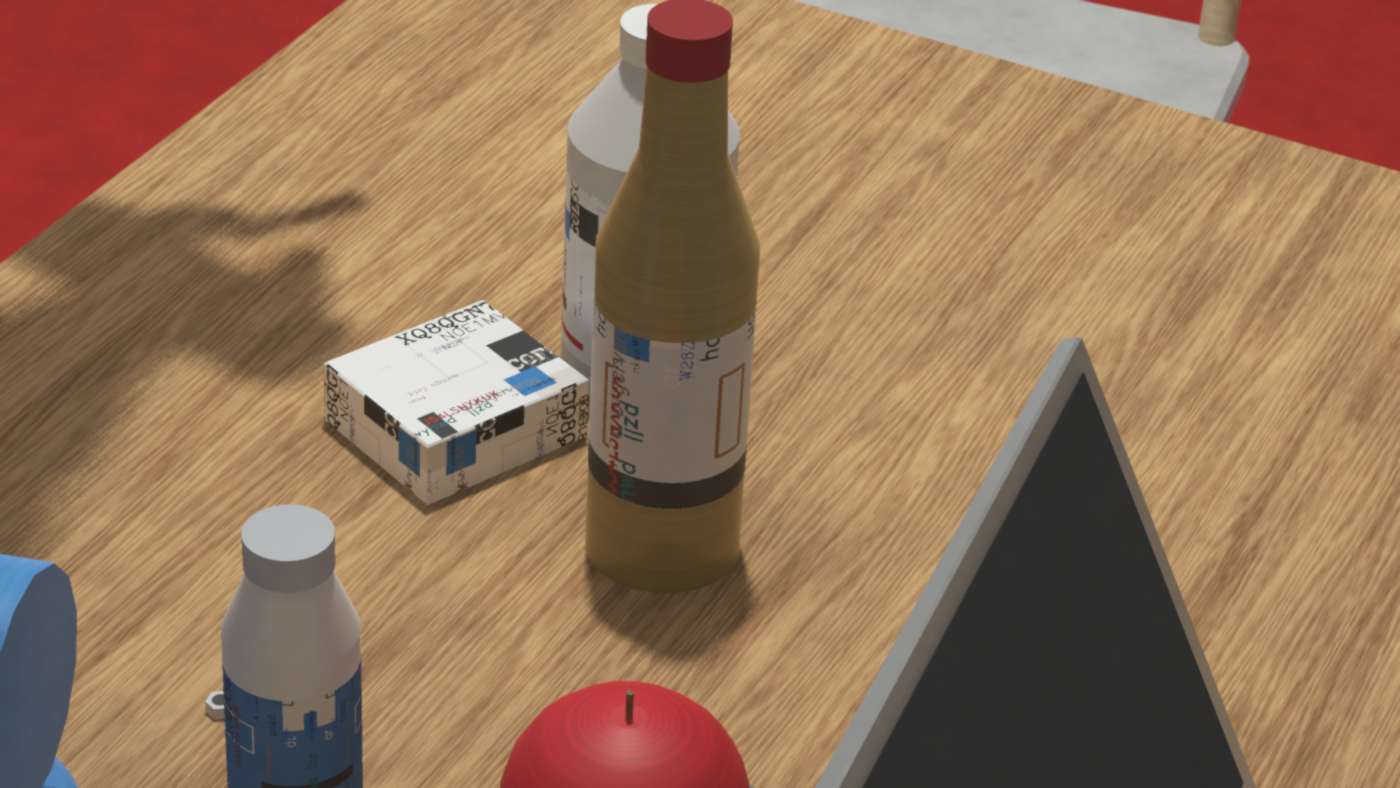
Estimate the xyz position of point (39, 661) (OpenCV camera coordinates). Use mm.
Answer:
(-209, 85, 1053)

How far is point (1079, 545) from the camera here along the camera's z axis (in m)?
1.069

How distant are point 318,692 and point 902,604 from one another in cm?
27.0

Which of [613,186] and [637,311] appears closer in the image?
[637,311]

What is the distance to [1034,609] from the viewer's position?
1033 mm

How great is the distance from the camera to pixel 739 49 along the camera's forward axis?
161.4 centimetres

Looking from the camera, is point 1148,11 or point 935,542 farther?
point 1148,11

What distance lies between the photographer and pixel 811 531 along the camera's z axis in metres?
1.300

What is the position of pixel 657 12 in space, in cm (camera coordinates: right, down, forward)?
(-1.5, -13.3, 115.9)

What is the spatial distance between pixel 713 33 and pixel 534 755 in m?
0.257

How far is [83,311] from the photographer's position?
4.596 feet

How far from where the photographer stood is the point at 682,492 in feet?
4.058

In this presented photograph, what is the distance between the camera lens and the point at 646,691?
3.608 ft

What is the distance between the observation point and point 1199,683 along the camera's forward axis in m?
1.138

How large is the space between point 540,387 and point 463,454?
4.4cm

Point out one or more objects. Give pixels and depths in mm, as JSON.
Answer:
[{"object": "bottle", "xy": [673, 325], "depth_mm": 1194}]

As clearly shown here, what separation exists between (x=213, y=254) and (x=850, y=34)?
36.2 cm

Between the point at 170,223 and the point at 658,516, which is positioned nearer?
the point at 658,516
